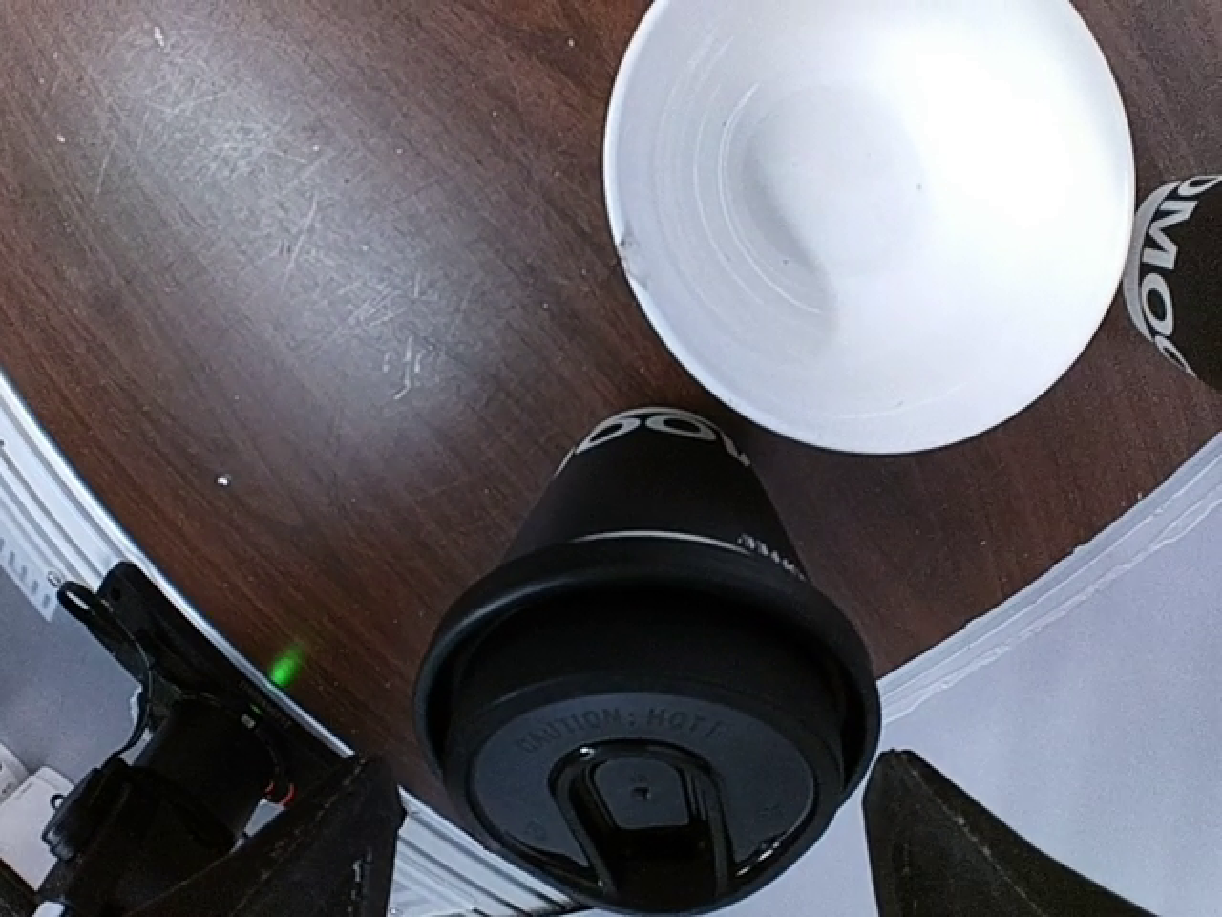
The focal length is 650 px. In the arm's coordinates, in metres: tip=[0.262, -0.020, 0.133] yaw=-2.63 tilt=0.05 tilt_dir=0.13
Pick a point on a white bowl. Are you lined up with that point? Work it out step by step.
White bowl: pixel (871, 195)
Spot straight below the gripper: (632, 775)
Error right in the picture: about 0.061 m
Error up in the picture: about 0.088 m
Picture right, in the arm's axes = (cos(yaw), sin(yaw)) = (cos(-2.63), sin(-2.63)) = (-0.872, -0.490)
Picture up, in the arm's axes = (-sin(yaw), cos(yaw)) = (0.490, -0.872)
Move = error right * picture right + error up * picture up = 0.061 * (-0.872, -0.490) + 0.088 * (0.490, -0.872) = (-0.010, -0.107) m
Goal = tip + move = (0.262, -0.020) + (-0.010, -0.107) = (0.252, -0.127) m
Length of the move = sqrt((-0.010)^2 + (-0.107)^2) = 0.107 m
Lined up (within 0.02 m)? 0.107 >= 0.02, so no
